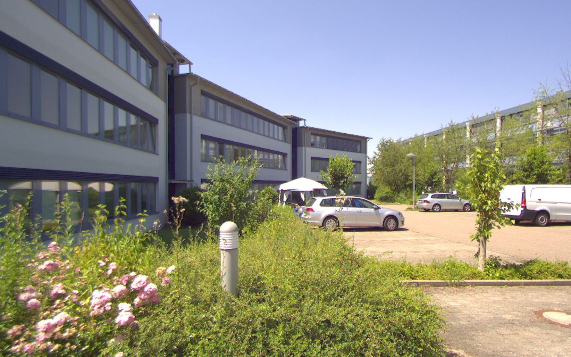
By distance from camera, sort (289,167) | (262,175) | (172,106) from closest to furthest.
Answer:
1. (172,106)
2. (262,175)
3. (289,167)

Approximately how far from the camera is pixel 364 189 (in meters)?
55.9

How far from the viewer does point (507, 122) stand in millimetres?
32774

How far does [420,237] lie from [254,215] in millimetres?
5911

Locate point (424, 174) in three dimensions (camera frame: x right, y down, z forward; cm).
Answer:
(1174, -31, 2826)

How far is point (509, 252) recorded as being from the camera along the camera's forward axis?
28.3 ft

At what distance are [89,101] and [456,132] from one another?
34057 millimetres

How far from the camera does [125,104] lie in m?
16.4

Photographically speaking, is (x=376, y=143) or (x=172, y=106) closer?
(x=172, y=106)

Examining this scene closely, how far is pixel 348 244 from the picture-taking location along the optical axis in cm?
999

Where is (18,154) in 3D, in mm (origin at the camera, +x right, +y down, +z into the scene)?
(-7019, -598, 9389)

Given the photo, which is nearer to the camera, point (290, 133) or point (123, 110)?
point (123, 110)

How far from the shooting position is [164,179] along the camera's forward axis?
2138cm

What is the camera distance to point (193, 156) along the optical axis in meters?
25.1

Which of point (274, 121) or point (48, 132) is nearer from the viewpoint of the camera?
point (48, 132)

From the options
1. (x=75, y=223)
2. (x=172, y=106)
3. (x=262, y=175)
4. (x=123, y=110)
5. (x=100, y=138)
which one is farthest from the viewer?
(x=262, y=175)

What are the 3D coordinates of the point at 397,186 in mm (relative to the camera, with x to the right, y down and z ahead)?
(15311, 1039, 45645)

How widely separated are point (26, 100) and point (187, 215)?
35.6 feet

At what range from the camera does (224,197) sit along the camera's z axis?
892cm

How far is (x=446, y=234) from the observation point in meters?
12.2

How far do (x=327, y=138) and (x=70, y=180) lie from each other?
1589 inches

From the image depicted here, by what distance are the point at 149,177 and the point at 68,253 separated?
7812 mm

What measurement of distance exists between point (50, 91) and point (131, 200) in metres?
9.88
